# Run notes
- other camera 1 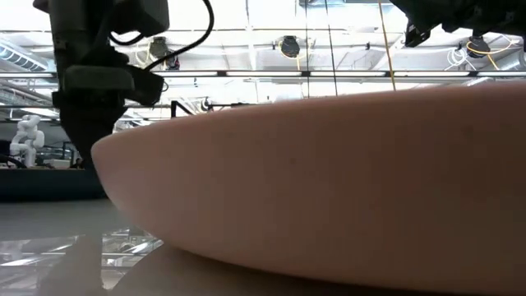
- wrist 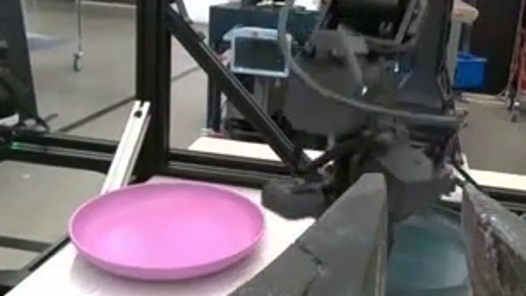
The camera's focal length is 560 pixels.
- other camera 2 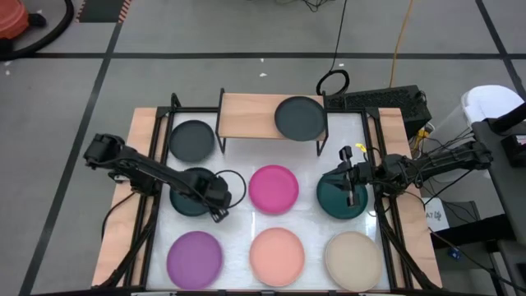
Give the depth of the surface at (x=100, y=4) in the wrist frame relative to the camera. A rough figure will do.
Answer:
In camera coordinates, the surface at (x=100, y=4) in the wrist frame has a depth of 474 cm.
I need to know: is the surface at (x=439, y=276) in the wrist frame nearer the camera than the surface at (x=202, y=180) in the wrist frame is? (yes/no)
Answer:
Yes
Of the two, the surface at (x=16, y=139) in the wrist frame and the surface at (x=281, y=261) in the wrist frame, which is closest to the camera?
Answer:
Comparing the surface at (x=16, y=139) in the wrist frame with the surface at (x=281, y=261) in the wrist frame, the nearer to the camera is the surface at (x=281, y=261) in the wrist frame.
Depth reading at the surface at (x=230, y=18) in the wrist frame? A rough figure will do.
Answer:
Seen from the camera, the surface at (x=230, y=18) in the wrist frame lies at a depth of 269 cm.
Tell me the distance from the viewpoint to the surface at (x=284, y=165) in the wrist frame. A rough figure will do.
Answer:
The range from the camera to the surface at (x=284, y=165) in the wrist frame is 75 cm.
